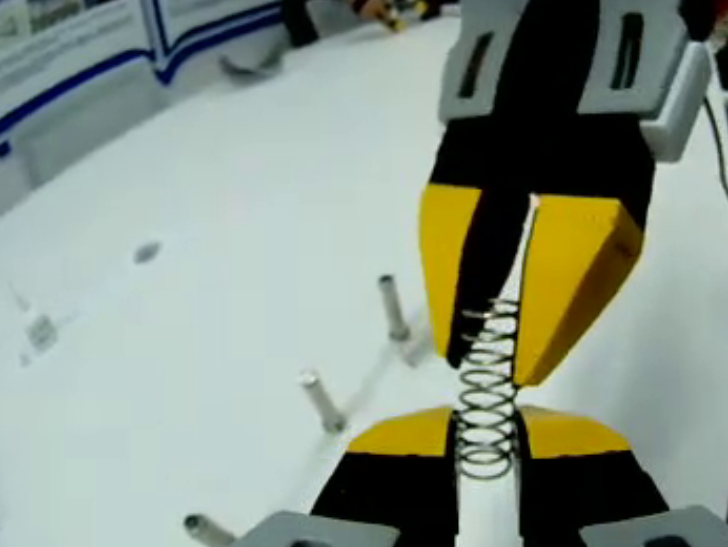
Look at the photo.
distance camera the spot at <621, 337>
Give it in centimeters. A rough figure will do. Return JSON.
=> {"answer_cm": 29}
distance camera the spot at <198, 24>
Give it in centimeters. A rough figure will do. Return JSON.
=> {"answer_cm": 202}
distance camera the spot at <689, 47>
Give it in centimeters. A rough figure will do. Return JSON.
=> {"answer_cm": 8}
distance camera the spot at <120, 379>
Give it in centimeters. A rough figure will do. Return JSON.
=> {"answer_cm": 36}
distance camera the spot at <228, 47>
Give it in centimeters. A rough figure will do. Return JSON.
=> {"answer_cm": 223}
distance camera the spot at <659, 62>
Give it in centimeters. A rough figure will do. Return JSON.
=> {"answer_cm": 8}
